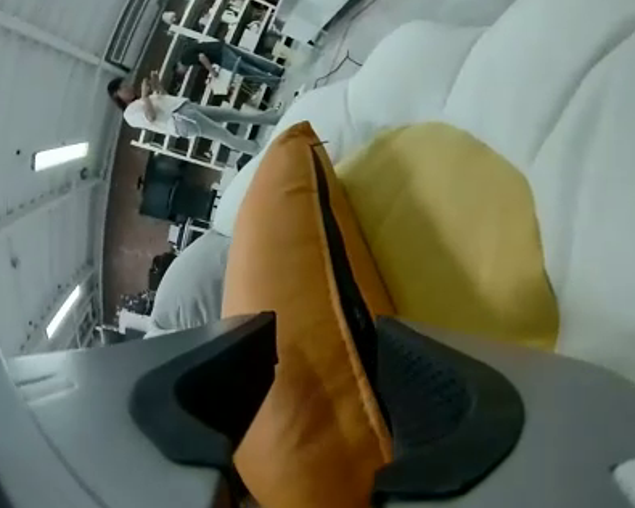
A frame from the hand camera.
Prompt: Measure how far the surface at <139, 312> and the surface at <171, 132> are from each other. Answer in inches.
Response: 75.9in.

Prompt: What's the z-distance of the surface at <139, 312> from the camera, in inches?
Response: 93.0in.

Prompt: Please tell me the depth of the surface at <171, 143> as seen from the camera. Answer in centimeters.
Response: 347.7cm.

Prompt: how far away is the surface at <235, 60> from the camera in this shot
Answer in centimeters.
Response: 240.9cm.

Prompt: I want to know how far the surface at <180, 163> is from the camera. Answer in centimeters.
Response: 373.1cm.

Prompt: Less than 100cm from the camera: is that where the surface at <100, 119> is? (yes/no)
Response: No.

